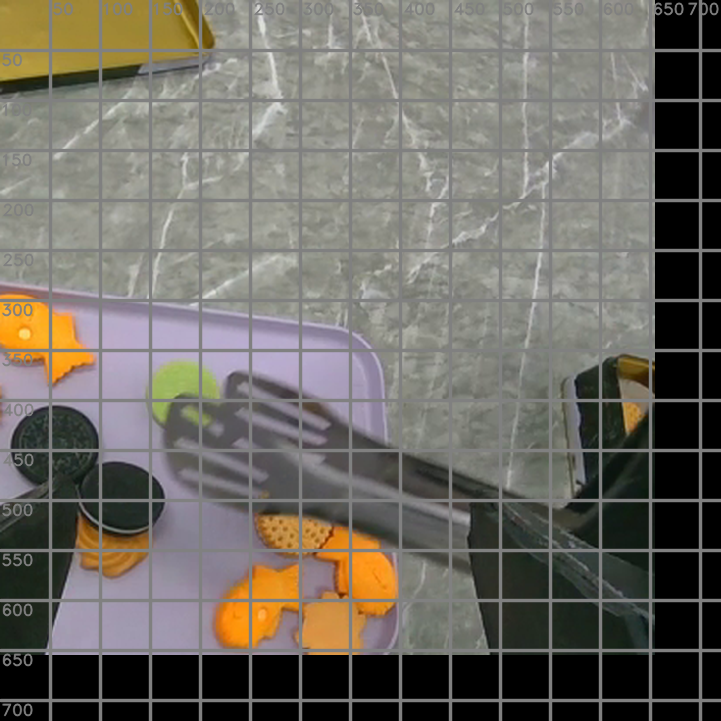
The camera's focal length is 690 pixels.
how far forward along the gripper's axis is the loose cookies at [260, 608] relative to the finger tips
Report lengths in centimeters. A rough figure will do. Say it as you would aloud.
eight centimetres

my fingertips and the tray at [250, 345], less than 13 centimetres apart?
no

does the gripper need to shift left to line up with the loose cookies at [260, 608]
yes

